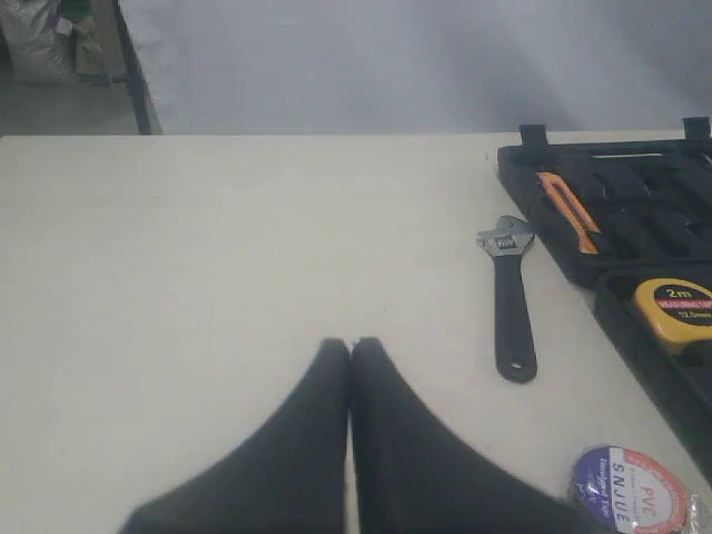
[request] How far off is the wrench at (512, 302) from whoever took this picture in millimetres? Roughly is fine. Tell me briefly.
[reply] Estimated at 380mm.
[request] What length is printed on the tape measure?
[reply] It is marked 2m.
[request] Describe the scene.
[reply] A pale tabletop holds an adjustable wrench, an open black tool case and a wrapped roll of PVC tape, all toward the right side. The case contains an orange utility knife and a yellow tape measure. Dark gripper fingers reach in from the bottom, and a light-coloured sheet or panel stands behind the table.
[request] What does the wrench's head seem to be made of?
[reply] It seems to be made of metal.
